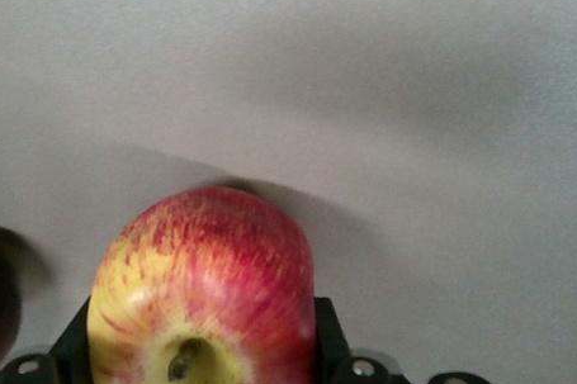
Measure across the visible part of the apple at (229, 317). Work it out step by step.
Real size ≈ 5.9 cm
Endpoints: (88, 317), (313, 317)
Apparent size = 313 - 88 = 225 px
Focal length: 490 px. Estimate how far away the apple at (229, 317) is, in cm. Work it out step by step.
Depth = focal length · real size / apparent size = 490 · 5.9 / 225 = 12.8 cm
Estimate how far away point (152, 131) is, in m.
0.178
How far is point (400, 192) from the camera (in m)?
0.168
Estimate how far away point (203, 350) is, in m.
0.129
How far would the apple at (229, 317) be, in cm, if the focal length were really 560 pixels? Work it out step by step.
Depth = focal length · real size / apparent size = 560 · 5.9 / 225 = 14.7 cm
